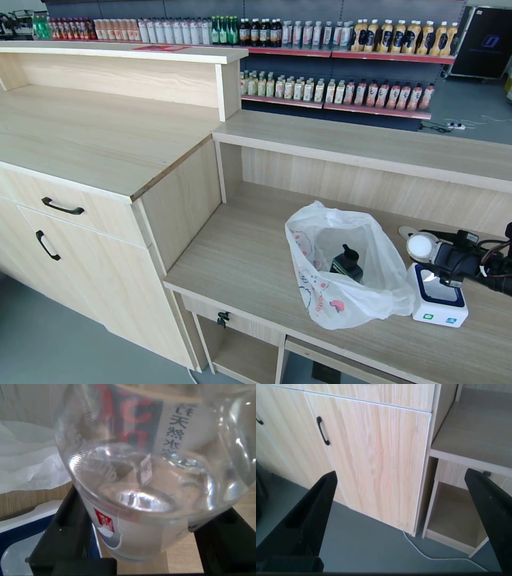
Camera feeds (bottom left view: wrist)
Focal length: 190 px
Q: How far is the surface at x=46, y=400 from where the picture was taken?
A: 225 millimeters
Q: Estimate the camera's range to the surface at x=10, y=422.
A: 189 millimeters
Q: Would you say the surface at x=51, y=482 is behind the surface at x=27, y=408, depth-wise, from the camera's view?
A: No
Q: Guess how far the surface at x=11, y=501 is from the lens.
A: 181 millimeters
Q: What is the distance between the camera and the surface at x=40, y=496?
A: 205 millimeters
